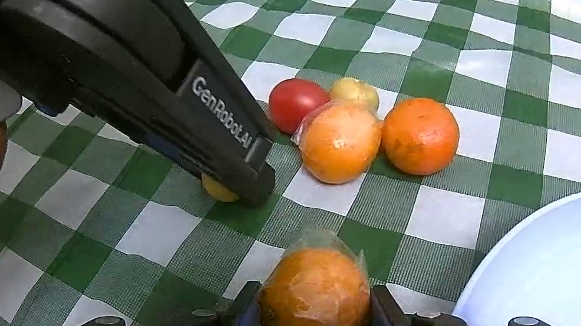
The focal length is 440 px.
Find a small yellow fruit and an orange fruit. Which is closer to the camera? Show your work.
Small yellow fruit: pixel (349, 89), depth: about 22.3 cm
Orange fruit: pixel (421, 129), depth: about 19.9 cm
Depths: 19.9 < 22.3
Answer: orange fruit
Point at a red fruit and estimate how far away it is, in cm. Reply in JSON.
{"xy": [296, 97], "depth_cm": 22.0}
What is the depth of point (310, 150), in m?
0.202
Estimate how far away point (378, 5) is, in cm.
30.5
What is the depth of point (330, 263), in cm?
12.9
